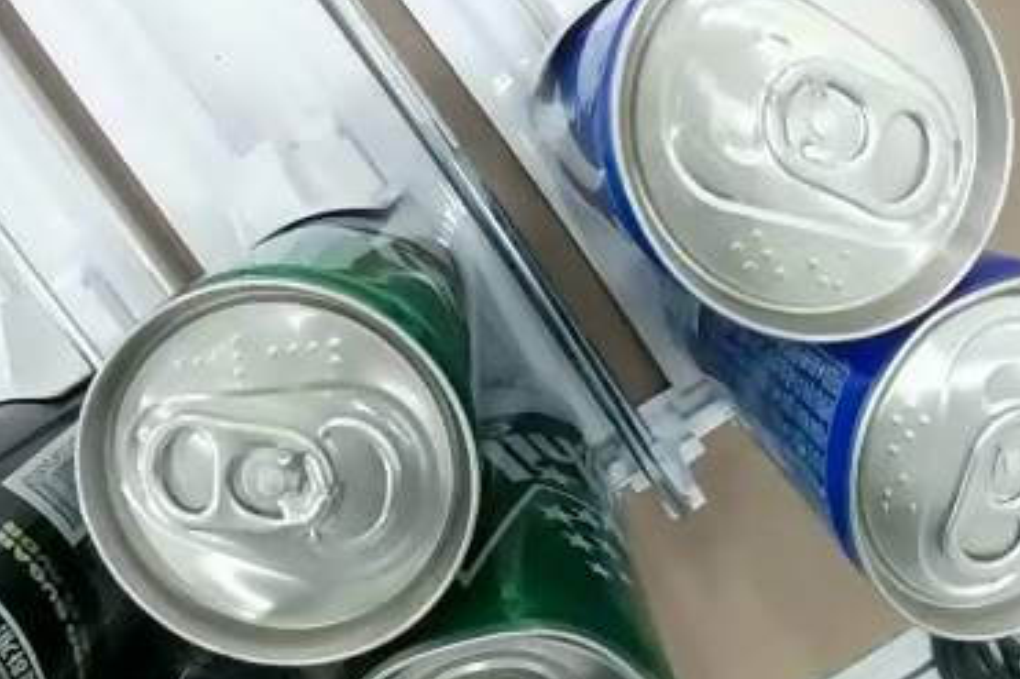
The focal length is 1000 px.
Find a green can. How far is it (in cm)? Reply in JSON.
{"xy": [273, 446], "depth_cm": 11.9}
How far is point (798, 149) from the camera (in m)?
0.104
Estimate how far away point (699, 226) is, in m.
0.107
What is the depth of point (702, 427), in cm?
25.8
